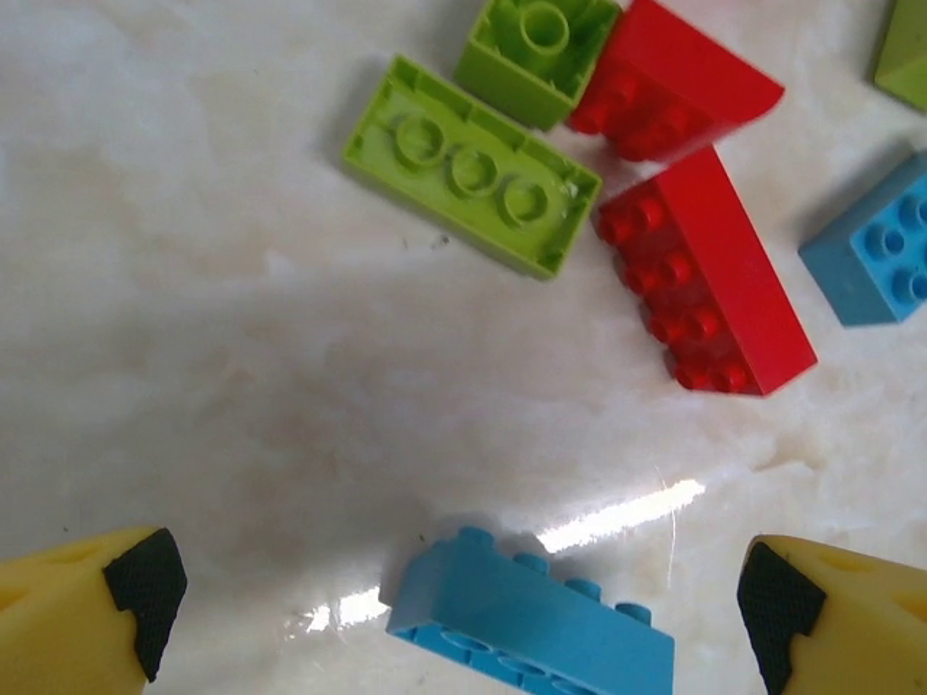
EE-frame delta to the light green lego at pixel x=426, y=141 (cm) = 0.9 left / 5.6 up / 8.9 forward
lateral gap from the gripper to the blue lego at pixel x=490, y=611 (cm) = 0.7 right
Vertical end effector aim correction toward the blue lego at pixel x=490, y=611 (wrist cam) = down
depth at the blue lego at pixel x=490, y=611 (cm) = 12.6
